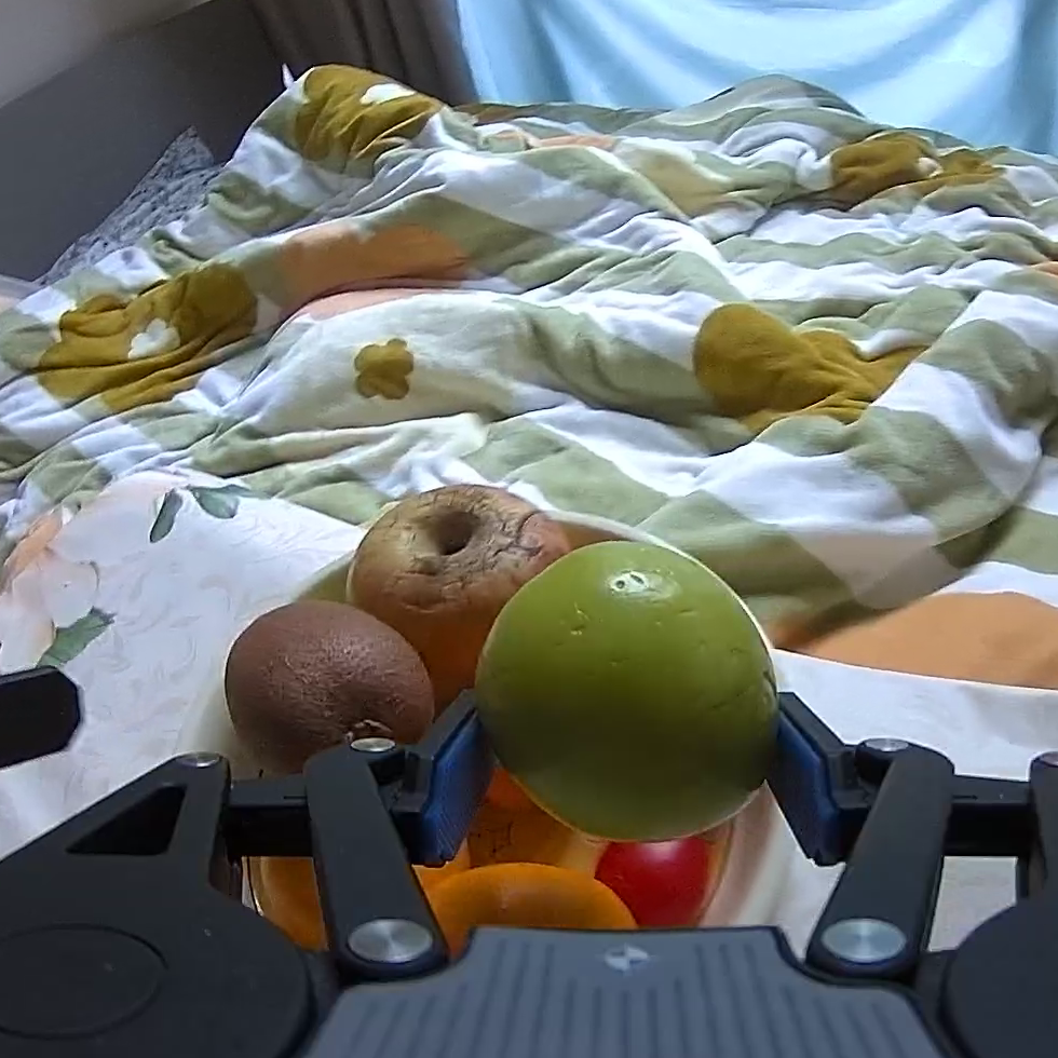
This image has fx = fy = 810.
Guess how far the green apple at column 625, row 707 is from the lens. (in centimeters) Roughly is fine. approximately 11 centimeters
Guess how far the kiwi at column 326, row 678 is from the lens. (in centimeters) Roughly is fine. approximately 18 centimeters
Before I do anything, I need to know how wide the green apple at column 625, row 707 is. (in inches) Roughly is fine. approximately 2 inches
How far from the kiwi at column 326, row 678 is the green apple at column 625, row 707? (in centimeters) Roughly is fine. approximately 10 centimeters
